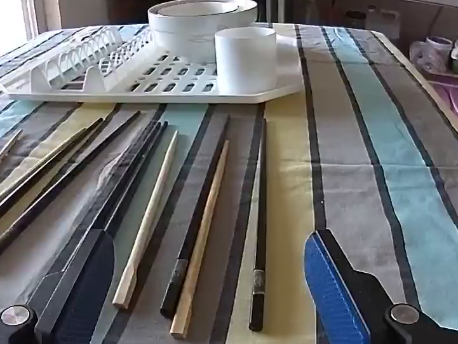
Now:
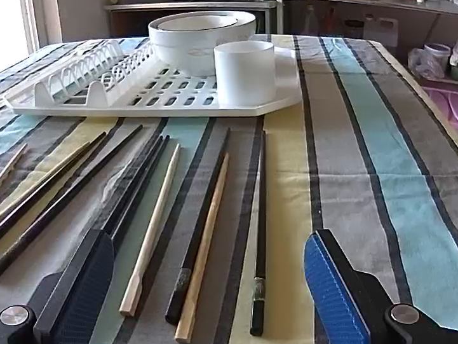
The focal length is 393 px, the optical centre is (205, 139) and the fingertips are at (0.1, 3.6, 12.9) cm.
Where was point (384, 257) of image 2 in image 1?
[388, 250]
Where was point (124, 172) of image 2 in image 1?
[120, 158]
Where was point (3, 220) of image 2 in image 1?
out of view
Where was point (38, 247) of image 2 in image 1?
[30, 235]
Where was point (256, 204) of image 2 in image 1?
[256, 193]
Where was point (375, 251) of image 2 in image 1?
[379, 244]
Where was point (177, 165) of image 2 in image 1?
[175, 152]
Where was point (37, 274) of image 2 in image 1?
[29, 264]
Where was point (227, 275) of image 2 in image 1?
[226, 267]
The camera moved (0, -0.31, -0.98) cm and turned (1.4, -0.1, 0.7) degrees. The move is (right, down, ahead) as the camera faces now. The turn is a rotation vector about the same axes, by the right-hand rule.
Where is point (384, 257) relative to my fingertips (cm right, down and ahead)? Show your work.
Match in image 1: (388, 250)
Lens distortion: too large to triangulate
Estimated depth ~ 22.6 cm
Right of the camera ~ 11.6 cm
Down from the camera ~ 7.6 cm
Offset = (right, down, depth) - fingertips = (11.6, 7.6, 22.6) - (0.1, 3.6, 12.9) = (11.5, 4.0, 9.7) cm
Would the fingertips close on that exact spot? no
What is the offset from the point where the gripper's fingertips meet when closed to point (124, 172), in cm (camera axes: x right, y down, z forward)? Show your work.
Match in image 1: (120, 158)
Lens distortion: small
Corrected for the turn = (120, 158) rotated by (-1.4, 0.1, -0.7) degrees = (121, 169)
Shift in x = 121 - 124 = -3 px, too small to triangulate
Estimated depth ~ 33.7 cm
Right of the camera ~ -7.1 cm
Down from the camera ~ 2.8 cm
Offset = (right, down, depth) - fingertips = (-7.1, 2.8, 33.7) - (0.1, 3.6, 12.9) = (-7.2, -0.8, 20.8) cm
Would the fingertips close on that exact spot? no
